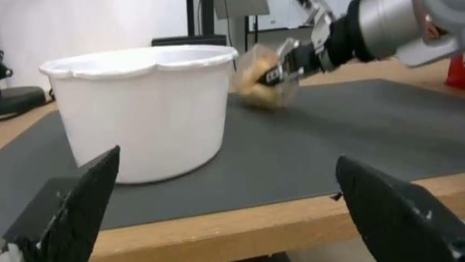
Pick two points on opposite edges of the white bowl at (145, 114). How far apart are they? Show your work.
Real size ~ 17.9 cm
Edge pixels: (64, 124), (226, 105)
Apparent size = sqrt((226 - 64)**2 + (124 - 105)**2) = 163 px
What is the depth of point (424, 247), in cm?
7.5
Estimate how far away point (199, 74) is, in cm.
26.3
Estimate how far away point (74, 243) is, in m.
0.092
